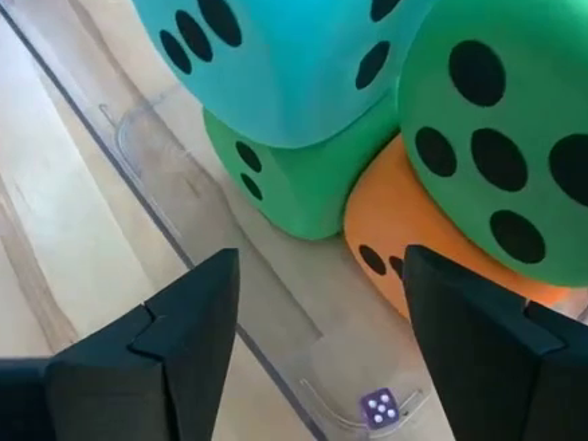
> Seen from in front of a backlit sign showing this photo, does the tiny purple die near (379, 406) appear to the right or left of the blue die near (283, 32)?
Right
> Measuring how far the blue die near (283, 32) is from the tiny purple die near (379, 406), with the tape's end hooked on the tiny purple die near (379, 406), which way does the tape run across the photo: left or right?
Left
